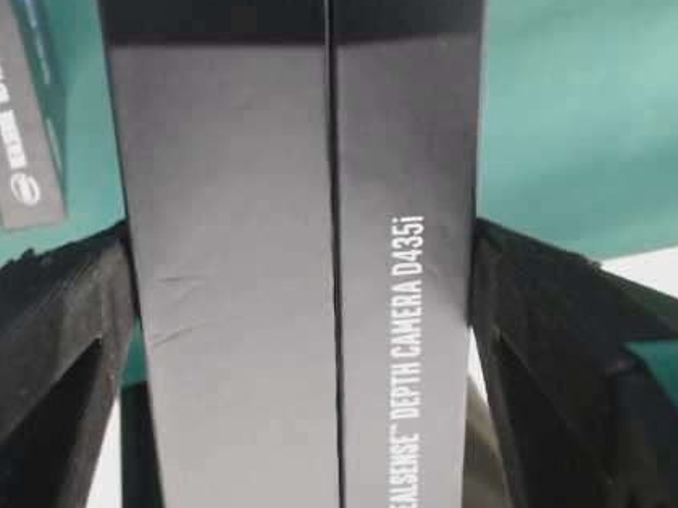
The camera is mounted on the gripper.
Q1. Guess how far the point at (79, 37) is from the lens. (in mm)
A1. Approximately 393 mm.

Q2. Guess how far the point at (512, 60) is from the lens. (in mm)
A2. Approximately 441 mm.

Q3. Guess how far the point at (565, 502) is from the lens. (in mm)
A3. Approximately 124 mm.

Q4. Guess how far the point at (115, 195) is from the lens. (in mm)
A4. Approximately 435 mm.

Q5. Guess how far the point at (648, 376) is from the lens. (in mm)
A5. Approximately 99 mm.

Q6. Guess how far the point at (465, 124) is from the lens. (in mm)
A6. Approximately 144 mm.

